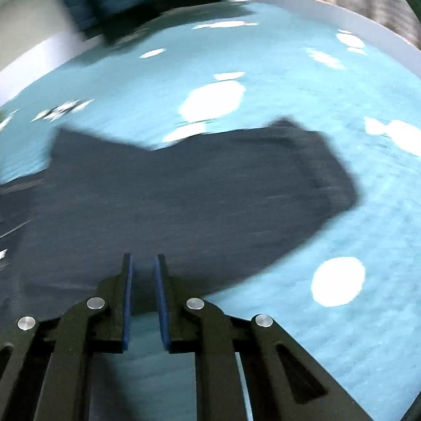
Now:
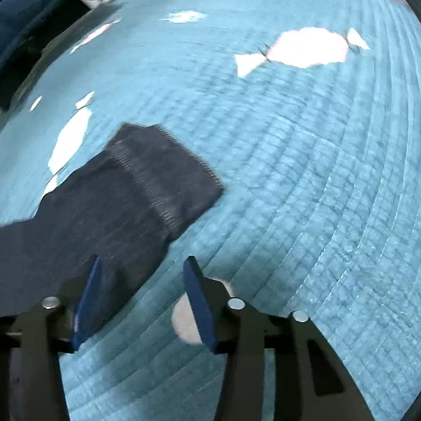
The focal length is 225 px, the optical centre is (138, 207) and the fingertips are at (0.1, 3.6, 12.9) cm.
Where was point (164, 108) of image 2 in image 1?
[317, 123]
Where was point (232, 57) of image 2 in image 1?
[363, 116]
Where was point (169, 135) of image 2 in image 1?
[329, 145]
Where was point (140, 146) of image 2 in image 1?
[317, 141]
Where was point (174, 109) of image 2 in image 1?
[325, 129]
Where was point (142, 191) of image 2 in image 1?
[316, 174]
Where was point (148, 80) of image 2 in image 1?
[299, 93]
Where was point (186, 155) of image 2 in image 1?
[340, 166]
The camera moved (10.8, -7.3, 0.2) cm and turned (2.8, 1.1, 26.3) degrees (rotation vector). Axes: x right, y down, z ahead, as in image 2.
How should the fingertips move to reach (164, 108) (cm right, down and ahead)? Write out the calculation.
Same point in image 1: (317, 123)
Lens distortion: too large to triangulate
Depth ≈ 17.2 cm
Right of the camera ≈ 2.1 cm
Down from the camera ≈ -8.1 cm
Offset = (right, down, depth) - fingertips = (2.1, -8.1, 17.2) - (0.1, 3.6, 12.9) = (2.0, -11.7, 4.3) cm
Would closing now pinch that exact spot? no
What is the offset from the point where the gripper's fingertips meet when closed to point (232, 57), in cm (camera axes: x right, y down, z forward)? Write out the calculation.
Same point in image 1: (363, 116)
Lens distortion: too large to triangulate
Depth ≈ 15.3 cm
Right of the camera ≈ 8.2 cm
Down from the camera ≈ -13.1 cm
Offset = (right, down, depth) - fingertips = (8.2, -13.1, 15.3) - (0.1, 3.6, 12.9) = (8.1, -16.7, 2.4) cm
Would closing now pinch that exact spot? no
